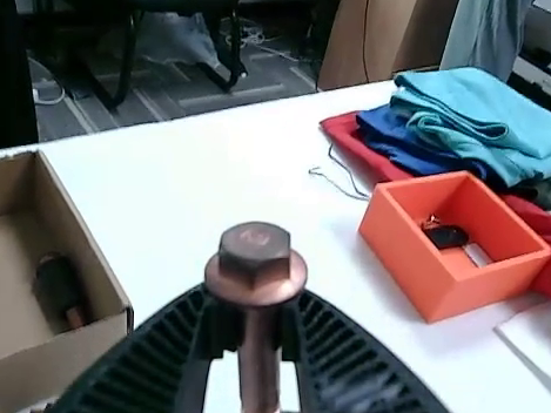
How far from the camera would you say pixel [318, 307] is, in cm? approximately 11.7cm
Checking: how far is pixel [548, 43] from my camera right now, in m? approximately 2.076m
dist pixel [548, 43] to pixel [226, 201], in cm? approximately 206.5cm
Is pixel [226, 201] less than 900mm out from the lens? yes
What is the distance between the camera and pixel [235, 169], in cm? approximately 49.3cm
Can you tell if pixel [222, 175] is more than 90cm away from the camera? no
